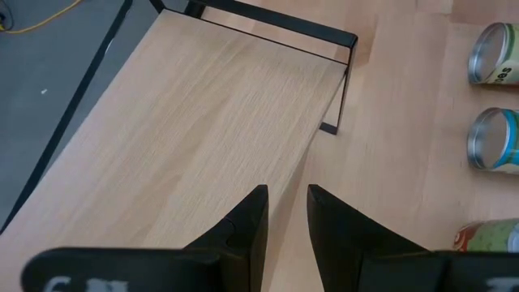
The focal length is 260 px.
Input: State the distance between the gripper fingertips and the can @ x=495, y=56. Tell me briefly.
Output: 0.332 metres.
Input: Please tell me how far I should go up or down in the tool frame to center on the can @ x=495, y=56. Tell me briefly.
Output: It's 0.053 metres up in the gripper's frame.
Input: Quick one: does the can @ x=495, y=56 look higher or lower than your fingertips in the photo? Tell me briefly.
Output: The can @ x=495, y=56 is higher in the photo.
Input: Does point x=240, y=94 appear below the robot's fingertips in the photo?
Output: No.
